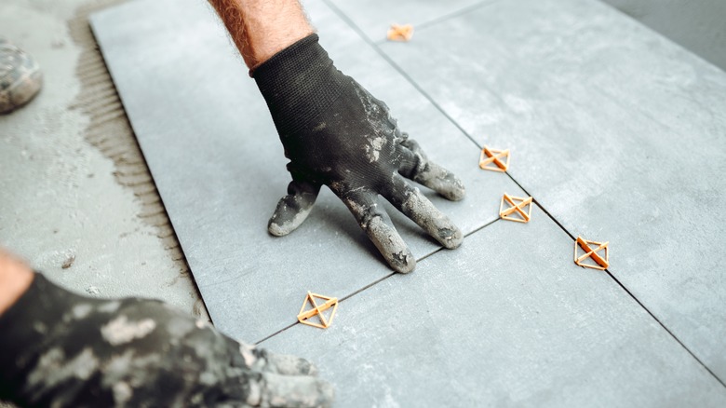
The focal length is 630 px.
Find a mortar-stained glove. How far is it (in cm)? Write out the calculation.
Location: (349, 152)
Endpoints: (267, 61), (446, 247)
Apparent span = √((446 − 267)² + (247 − 61)²) = 258 px
Physical span ≈ 23.0 cm
Depth = focal length × physical span ÷ apparent span = 630 × 23.0 ÷ 258 = 56.2 cm
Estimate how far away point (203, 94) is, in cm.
76.9
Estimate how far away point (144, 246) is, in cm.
62.1
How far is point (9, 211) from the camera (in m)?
0.66
